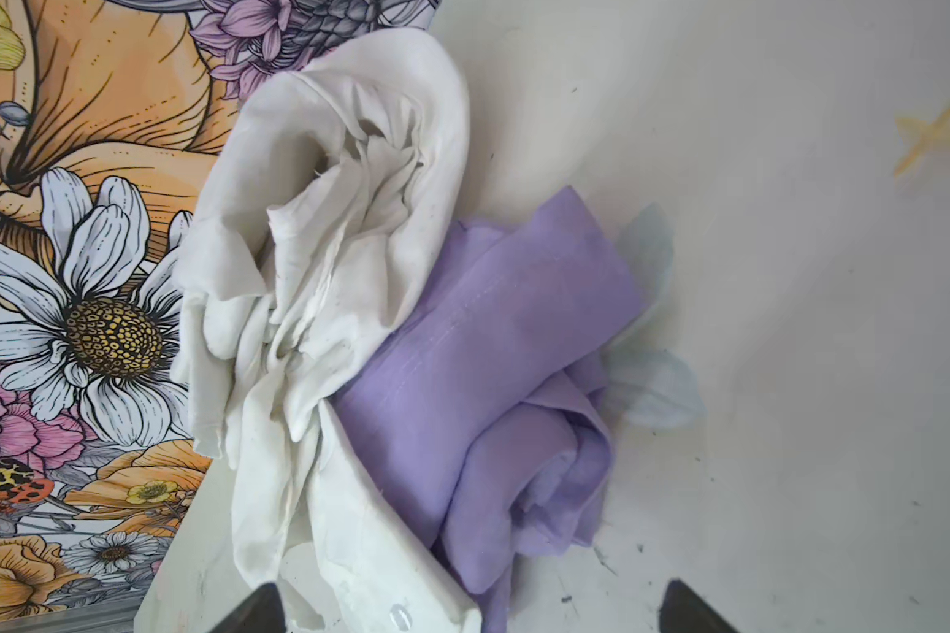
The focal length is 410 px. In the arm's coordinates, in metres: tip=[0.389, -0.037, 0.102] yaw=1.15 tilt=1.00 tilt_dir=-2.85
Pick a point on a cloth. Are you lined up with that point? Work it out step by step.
Cloth: at (476, 429)
Going straight down, the gripper lands at: (636, 551)
Gap right in the picture ≈ -0.029 m
Gap up in the picture ≈ 0.042 m
Picture right, in the arm's axes = (cos(yaw), sin(yaw)) = (cos(1.15), sin(1.15)) = (0.408, 0.913)
Picture up, in the arm's axes = (-sin(yaw), cos(yaw)) = (-0.913, 0.408)
Move = gap right · picture right + gap up · picture up = -0.029 · (0.408, 0.913) + 0.042 · (-0.913, 0.408) = (-0.050, -0.009) m
Target = tip + move = (0.389, -0.037) + (-0.050, -0.009) = (0.339, -0.046) m
Length of the move = √((-0.050)² + (-0.009)²) = 0.051 m
Lined up (within 0.02 m)? 0.051 ≥ 0.02, so no
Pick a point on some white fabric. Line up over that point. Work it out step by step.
White fabric: at (312, 242)
Going straight down, the gripper lands at: (636, 551)
Gap right in the picture ≈ -0.095 m
Gap up in the picture ≈ 0.123 m
Picture right, in the arm's axes = (cos(yaw), sin(yaw)) = (cos(1.15), sin(1.15)) = (0.408, 0.913)
Picture up, in the arm's axes = (-sin(yaw), cos(yaw)) = (-0.913, 0.408)
Move = gap right · picture right + gap up · picture up = -0.095 · (0.408, 0.913) + 0.123 · (-0.913, 0.408) = (-0.151, -0.037) m
Target = tip + move = (0.389, -0.037) + (-0.151, -0.037) = (0.238, -0.074) m
Length of the move = √((-0.151)² + (-0.037)²) = 0.155 m
Lined up to begin with (within 0.02 m)? 0.155 ≥ 0.02, so no
